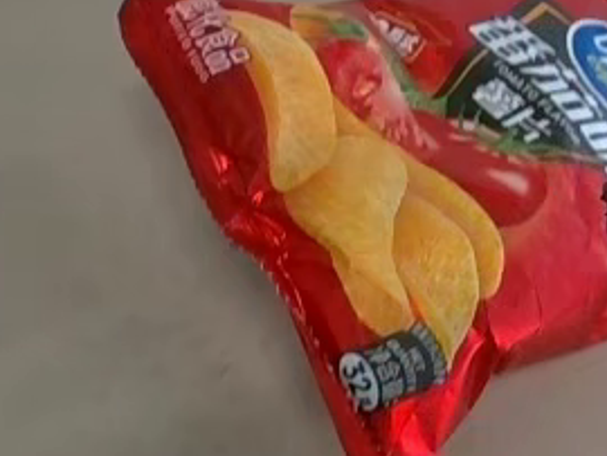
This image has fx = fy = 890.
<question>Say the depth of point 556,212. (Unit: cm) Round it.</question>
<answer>23 centimeters</answer>
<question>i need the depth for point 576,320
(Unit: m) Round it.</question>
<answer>0.23 meters</answer>
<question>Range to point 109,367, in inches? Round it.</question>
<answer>9 inches</answer>
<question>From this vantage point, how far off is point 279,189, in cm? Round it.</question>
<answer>21 centimeters</answer>
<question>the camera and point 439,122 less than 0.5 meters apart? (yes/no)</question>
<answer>Yes</answer>
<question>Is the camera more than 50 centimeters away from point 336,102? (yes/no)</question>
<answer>No</answer>
